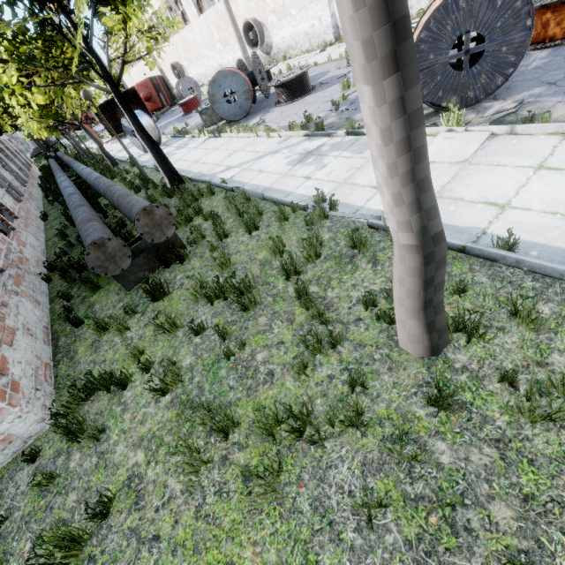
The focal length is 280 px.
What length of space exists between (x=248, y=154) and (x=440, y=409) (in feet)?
31.4

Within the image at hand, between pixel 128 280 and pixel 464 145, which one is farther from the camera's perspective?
pixel 128 280

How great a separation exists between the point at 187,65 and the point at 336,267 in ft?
138

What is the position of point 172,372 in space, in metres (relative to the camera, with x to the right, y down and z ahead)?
(-1.46, 1.20, 3.76)

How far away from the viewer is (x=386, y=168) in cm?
174

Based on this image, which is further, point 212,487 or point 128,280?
point 128,280

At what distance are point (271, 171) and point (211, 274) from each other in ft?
13.0

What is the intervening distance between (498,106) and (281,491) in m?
7.80

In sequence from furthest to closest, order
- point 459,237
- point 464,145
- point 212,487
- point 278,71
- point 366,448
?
point 278,71
point 464,145
point 459,237
point 212,487
point 366,448

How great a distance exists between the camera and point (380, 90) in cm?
140

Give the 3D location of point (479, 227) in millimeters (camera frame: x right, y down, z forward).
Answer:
(2668, -746, 3820)

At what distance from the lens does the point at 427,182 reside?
182cm

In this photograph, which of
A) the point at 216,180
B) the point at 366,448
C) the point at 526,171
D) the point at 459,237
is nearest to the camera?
the point at 366,448

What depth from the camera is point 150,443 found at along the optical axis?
11.0ft

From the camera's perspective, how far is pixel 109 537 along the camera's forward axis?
281 centimetres

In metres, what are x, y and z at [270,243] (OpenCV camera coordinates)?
(-0.23, -0.75, 5.41)

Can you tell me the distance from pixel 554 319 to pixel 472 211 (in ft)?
6.36

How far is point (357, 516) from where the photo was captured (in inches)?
88.4

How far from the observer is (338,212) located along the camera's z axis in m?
5.03

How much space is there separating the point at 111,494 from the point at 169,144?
17324mm

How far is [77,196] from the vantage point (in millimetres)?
9078

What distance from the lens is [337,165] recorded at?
6.66m

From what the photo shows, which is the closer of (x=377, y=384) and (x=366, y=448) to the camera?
(x=366, y=448)
